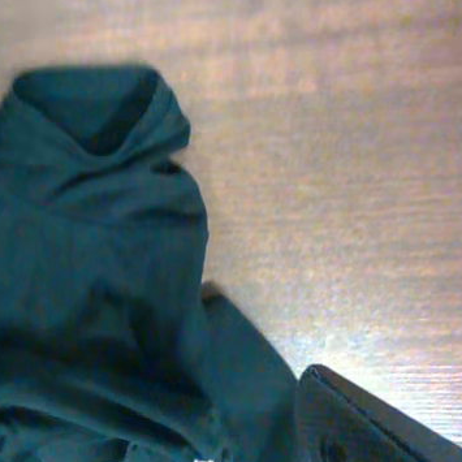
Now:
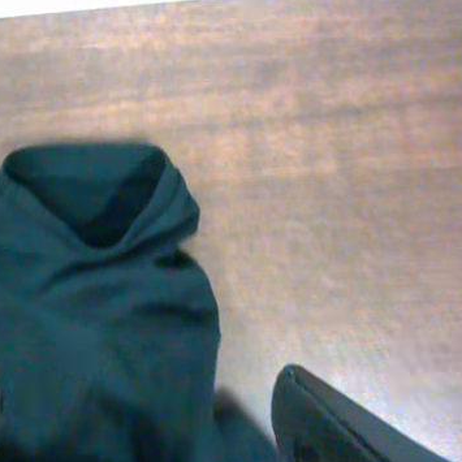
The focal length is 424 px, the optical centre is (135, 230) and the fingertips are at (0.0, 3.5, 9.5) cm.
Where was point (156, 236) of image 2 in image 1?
[151, 148]
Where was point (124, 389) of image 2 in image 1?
[124, 283]
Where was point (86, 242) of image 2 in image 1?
[89, 152]
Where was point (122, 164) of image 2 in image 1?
[121, 86]
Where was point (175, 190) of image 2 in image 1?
[167, 108]
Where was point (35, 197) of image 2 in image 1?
[43, 115]
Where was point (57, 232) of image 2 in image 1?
[64, 145]
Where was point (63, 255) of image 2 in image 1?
[68, 166]
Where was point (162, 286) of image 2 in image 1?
[156, 190]
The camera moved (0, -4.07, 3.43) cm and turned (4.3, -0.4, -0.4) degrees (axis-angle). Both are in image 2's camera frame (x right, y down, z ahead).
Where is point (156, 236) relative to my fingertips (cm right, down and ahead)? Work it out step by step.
In image 1: (151, 148)
Lens distortion: small
With the camera's turn undone = (151, 148) rotated by (-4.3, 0.4, 0.4) degrees = (154, 181)
Parallax in y = 181 - 236 = -55 px
Pixels from centre = 181 - 230 = -49 px
Depth = (focal length * move down - pixels from centre * move ahead) / parallax = (424 * (-4.07) - (-49) * 3.43) / (-55) = (-1725.68 - (-168.07)) / (-55) = -1557.61 / (-55) = 28.3 cm
Right of the camera = (x - centre x) * depth / focal length = (156 - 135) * 28.3 / 424 = 1.4 cm
Down from the camera = (y - centre y) * depth / focal length = (236 - 230) * 28.3 / 424 = 0.4 cm
Offset = (right, down, depth) - fingertips = (1.4, 0.4, 28.3) - (0.0, 3.5, 9.5) = (1.4, -3.1, 18.8) cm
Is that point where the fingertips would close? no
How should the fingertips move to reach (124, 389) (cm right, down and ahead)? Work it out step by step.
In image 1: (124, 283)
Lens distortion: small
With the camera's turn undone = (124, 283) rotated by (-4.3, 0.4, 0.4) degrees = (126, 316)
Parallax in y = 316 - 389 = -73 px
Pixels from centre = 316 - 230 = 86 px
Depth = (focal length * move down - pixels from centre * move ahead) / parallax = (424 * (-4.07) - 86 * 3.43) / (-73) = (-1725.68 - 294.98) / (-73) = -2020.66 / (-73) = 27.7 cm
Right of the camera = (x - centre x) * depth / focal length = (124 - 135) * 27.7 / 424 = -0.7 cm
Down from the camera = (y - centre y) * depth / focal length = (389 - 230) * 27.7 / 424 = 10.4 cm
Offset = (right, down, depth) - fingertips = (-0.7, 10.4, 27.7) - (0.0, 3.5, 9.5) = (-0.7, 6.9, 18.2) cm
Is that point where the fingertips would close? no
